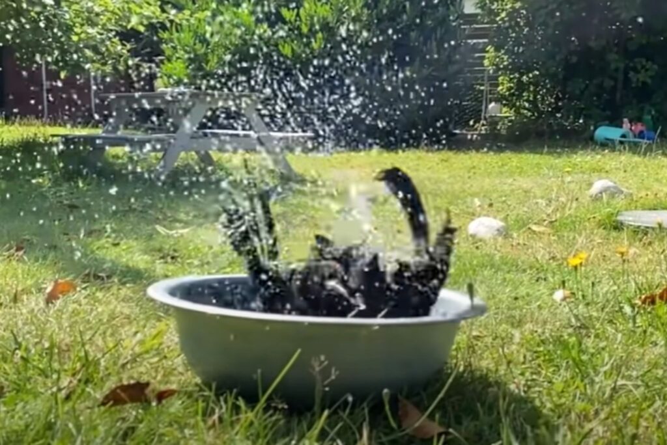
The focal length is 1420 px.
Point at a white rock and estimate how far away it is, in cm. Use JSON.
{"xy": [486, 228], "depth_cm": 440.1}
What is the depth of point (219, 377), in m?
2.782
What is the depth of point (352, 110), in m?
5.569
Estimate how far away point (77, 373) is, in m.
2.862
